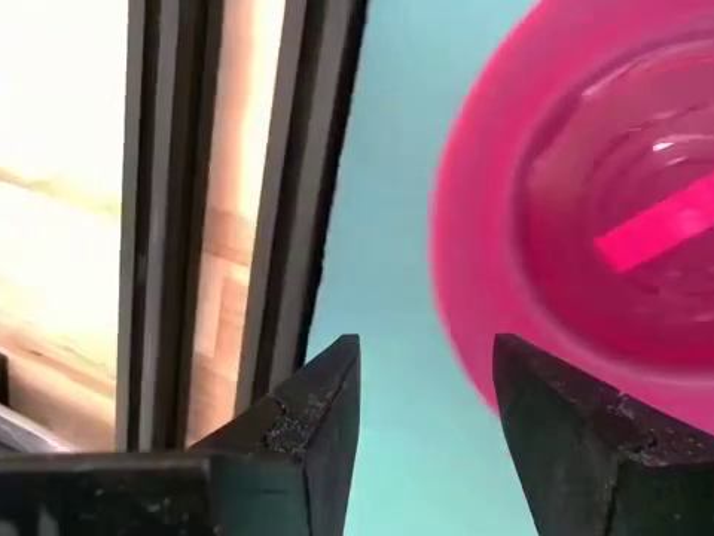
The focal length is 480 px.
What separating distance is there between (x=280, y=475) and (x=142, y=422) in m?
0.193

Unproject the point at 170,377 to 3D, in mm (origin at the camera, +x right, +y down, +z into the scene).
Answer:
(-80, 47, 211)

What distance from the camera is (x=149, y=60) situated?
0.169 metres

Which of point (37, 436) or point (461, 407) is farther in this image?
point (37, 436)

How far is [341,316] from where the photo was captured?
0.193 meters

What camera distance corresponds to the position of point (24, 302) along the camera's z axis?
22.9 cm

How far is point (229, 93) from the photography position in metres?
0.170

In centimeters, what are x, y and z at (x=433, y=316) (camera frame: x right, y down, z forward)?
(2.9, 1.8, 17.8)

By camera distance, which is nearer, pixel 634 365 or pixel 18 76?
pixel 634 365

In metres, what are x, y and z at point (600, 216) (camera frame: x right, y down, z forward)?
(0.074, -0.016, 0.143)

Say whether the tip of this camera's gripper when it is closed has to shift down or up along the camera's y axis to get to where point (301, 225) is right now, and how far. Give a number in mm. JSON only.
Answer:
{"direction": "up", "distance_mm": 35}

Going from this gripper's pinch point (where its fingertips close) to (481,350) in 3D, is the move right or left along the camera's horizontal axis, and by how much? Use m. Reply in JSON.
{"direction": "right", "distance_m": 0.027}

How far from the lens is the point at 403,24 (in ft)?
0.514

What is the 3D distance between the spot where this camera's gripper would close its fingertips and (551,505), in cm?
4.0

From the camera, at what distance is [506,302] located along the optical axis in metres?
0.160

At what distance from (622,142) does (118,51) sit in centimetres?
17.6

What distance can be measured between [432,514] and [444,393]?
0.180 feet

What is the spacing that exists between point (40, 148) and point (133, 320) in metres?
0.079

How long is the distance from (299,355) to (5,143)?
152 mm

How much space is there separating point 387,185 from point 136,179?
0.307ft

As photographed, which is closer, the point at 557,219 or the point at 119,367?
the point at 557,219

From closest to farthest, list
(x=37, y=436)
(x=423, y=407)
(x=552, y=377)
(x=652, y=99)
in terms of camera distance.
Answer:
(x=552, y=377)
(x=652, y=99)
(x=423, y=407)
(x=37, y=436)

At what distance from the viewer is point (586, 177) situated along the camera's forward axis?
0.466 feet

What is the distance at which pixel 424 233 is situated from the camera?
0.171m

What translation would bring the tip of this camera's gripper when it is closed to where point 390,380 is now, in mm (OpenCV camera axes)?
(-3, 25, 82)

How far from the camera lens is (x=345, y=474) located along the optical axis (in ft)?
0.284

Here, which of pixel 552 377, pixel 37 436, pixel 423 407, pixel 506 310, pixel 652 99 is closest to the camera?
pixel 552 377
